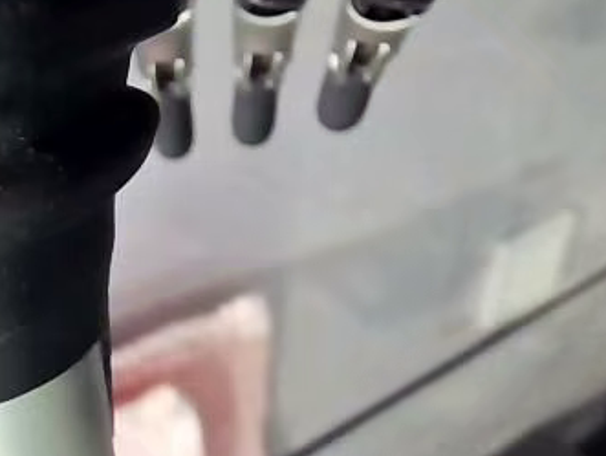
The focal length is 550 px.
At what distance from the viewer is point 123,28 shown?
0.052m

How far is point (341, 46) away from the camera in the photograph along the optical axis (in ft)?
0.475

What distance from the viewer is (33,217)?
1.97 inches

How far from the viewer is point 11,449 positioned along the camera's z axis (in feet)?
0.210

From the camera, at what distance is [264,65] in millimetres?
152

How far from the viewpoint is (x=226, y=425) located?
35.0 cm

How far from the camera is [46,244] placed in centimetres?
5.5

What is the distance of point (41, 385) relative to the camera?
0.206 ft

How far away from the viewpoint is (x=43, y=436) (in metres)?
0.066
